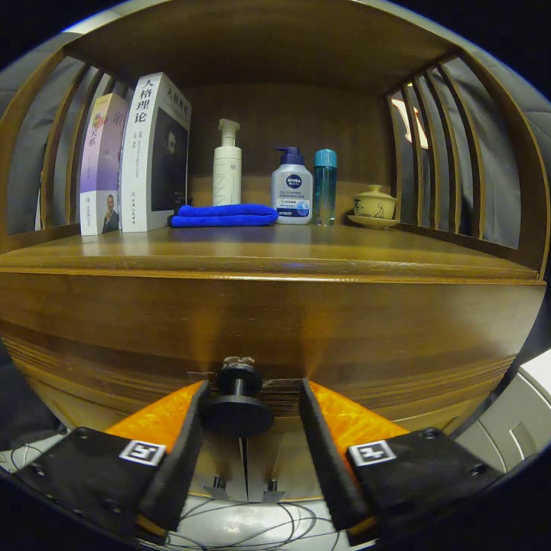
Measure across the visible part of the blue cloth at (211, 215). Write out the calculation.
Actual size ≈ 13.5 cm
Edge pixels: (170, 216), (277, 214)
Apparent size = √((277 - 170)² + (216 - 214)²) = 107 px
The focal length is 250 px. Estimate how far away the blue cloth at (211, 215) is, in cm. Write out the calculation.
Depth = focal length × actual size / apparent size = 250 × 13.5 / 107 = 31.5 cm
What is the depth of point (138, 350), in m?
0.138
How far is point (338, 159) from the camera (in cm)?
41.0
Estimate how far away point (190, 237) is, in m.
0.203
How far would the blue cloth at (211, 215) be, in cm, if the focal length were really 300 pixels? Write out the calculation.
Depth = focal length × actual size / apparent size = 300 × 13.5 / 107 = 37.9 cm
